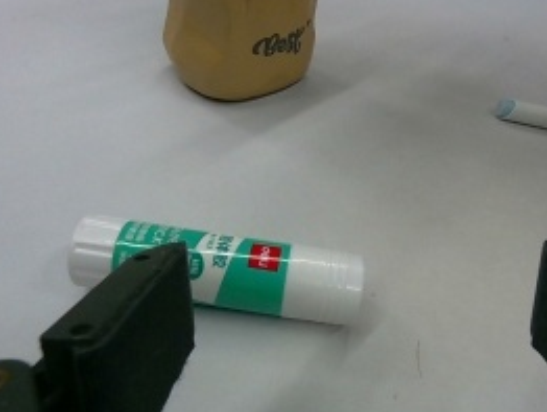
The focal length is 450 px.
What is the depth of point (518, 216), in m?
0.224
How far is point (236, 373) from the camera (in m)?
0.148
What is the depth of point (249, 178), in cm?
21.3
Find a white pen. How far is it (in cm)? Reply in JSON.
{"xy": [522, 113], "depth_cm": 28.0}
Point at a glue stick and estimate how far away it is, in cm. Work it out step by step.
Location: (274, 279)
Edge pixels: (72, 246), (361, 292)
Size in pixels = √((361 − 72)² + (292 − 246)²) = 293 px
Real size ≈ 9.5 cm
Distance from the camera = focal length × real size / size in pixels = 450 × 9.5 / 293 = 14.6 cm
